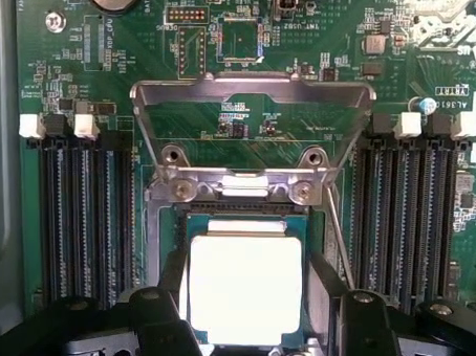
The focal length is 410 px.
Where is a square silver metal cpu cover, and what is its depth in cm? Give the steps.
Pixel: (245, 265)
Endpoints: (245, 221), (245, 345)
Span in pixels = 345 - 221 = 124 px
True span: about 4.2 cm
Depth = focal length * true span / span in pixels = 410 * 4.2 / 124 = 13.9 cm
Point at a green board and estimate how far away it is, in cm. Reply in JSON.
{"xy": [444, 47], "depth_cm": 15.4}
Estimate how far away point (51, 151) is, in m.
0.161
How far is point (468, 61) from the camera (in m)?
0.155
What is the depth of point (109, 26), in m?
0.160
